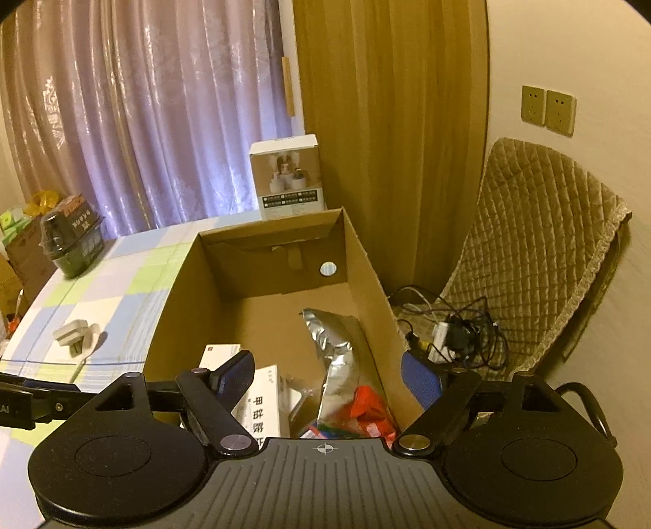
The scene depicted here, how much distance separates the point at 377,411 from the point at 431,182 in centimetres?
69.9

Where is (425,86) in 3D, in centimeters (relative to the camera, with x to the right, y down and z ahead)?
(25.0, -48.2, 60.8)

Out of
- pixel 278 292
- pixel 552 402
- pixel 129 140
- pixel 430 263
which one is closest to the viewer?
pixel 552 402

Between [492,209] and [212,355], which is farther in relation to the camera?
[492,209]

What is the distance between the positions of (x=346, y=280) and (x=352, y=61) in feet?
1.654

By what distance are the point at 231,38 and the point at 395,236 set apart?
122.3cm

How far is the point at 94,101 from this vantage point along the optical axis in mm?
1022

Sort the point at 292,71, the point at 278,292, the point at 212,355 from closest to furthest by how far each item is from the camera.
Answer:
the point at 212,355
the point at 278,292
the point at 292,71

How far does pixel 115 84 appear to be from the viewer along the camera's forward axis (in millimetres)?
1011

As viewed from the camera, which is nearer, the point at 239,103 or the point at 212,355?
the point at 212,355

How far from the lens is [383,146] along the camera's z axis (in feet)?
2.287

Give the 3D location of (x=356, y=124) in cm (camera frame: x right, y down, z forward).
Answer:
(7.8, -37.4, 65.5)

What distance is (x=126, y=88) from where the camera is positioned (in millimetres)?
1057

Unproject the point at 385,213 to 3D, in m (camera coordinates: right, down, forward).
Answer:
(0.169, -0.188, 0.813)

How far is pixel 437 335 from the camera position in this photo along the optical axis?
27.61 inches

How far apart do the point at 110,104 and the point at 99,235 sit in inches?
39.36

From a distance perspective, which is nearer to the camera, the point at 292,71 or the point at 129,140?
the point at 292,71

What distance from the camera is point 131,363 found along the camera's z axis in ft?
1.262

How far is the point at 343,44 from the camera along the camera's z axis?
1.743 ft

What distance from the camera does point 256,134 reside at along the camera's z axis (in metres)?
1.374

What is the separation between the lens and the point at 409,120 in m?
0.662

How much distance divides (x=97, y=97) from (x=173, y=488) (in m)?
1.781

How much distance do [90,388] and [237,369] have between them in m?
0.417
